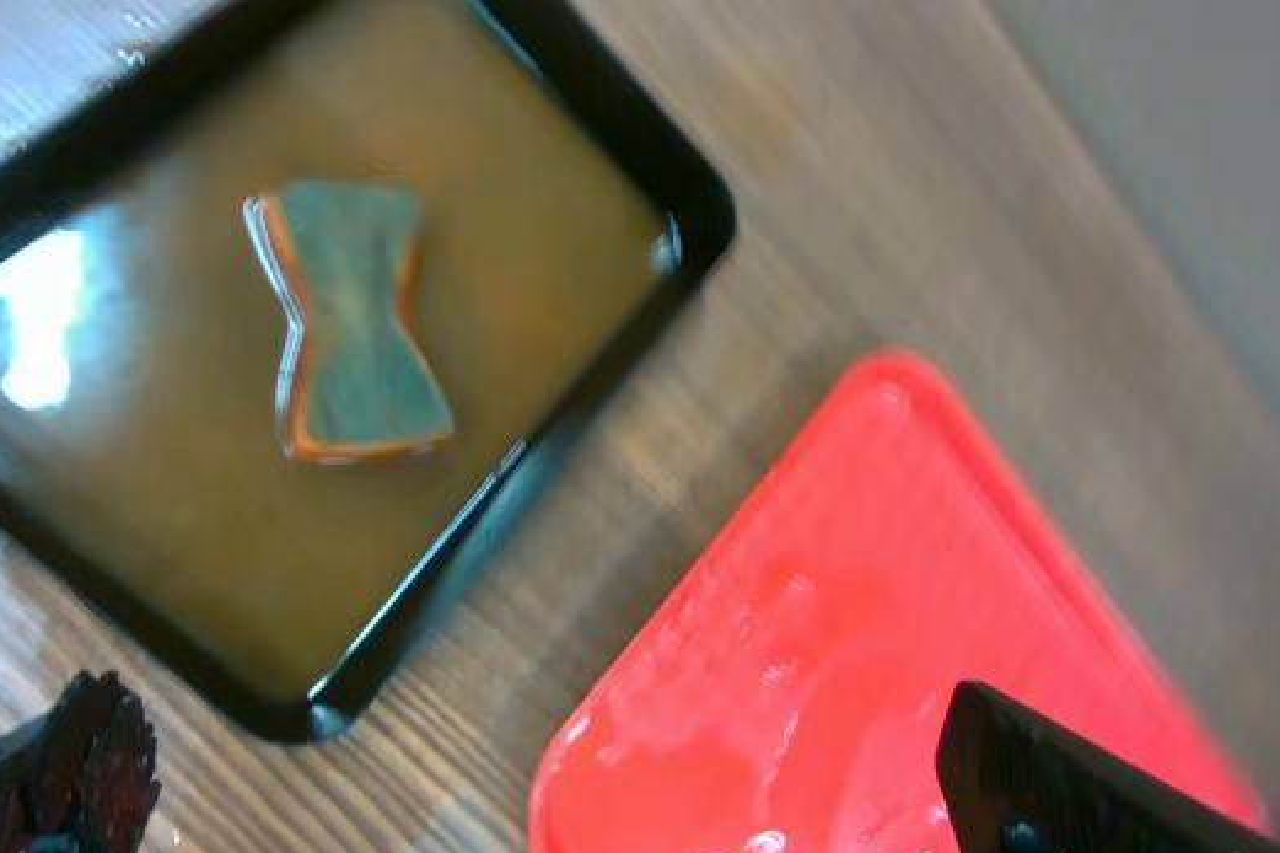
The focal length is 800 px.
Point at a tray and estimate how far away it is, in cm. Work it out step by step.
Position in the image: (283, 637)
Endpoints: (84, 108), (545, 479)
Size in the image = √((545 - 84)² + (479 - 108)²) = 592 px
True size ≈ 19.8 cm
Distance from the camera = focal length · true size / size in the image = 800 · 19.8 / 592 = 26.8 cm
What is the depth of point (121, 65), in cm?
27.7
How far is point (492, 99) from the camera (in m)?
0.33
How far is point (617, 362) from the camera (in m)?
0.33
